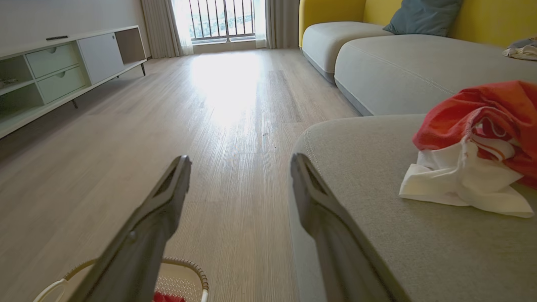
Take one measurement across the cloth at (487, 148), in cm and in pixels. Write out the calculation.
Physical size ≈ 13.9 cm
Opposite edges: (478, 208), (498, 83)
Apparent size = sqrt((498 - 478)^2 + (208 - 83)^2) = 127 px
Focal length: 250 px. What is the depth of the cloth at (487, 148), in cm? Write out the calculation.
Distance from the camera = focal length * physical size / apparent size = 250 * 13.9 / 127 = 27.4 cm
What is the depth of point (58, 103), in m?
1.41
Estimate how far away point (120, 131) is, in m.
1.38
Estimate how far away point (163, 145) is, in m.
1.20
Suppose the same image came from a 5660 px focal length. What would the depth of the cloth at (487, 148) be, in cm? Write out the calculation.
Distance from the camera = focal length * physical size / apparent size = 5660 * 13.9 / 127 = 619.5 cm
